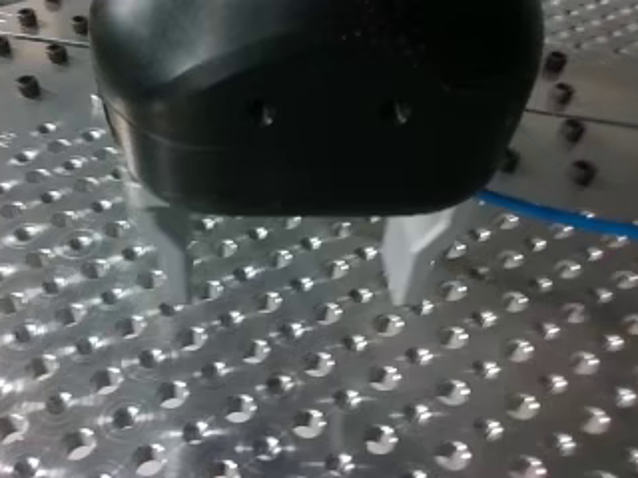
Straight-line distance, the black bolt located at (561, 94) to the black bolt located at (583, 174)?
The 3D distance between the black bolt located at (561, 94) and the black bolt located at (583, 174) comes to 0.060 m.
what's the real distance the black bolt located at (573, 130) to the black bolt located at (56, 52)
As the crow flies, the black bolt located at (573, 130) to the black bolt located at (56, 52) is 0.239 m.
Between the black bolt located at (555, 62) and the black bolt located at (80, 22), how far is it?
Between the black bolt located at (80, 22) and the black bolt located at (555, 62), the distance is 0.242 m.
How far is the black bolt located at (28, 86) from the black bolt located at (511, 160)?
Taking depth into account, the black bolt located at (28, 86) and the black bolt located at (511, 160) are 0.211 m apart.
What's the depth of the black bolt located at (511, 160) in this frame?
As far as I can tell, the black bolt located at (511, 160) is 0.247 m from the camera.
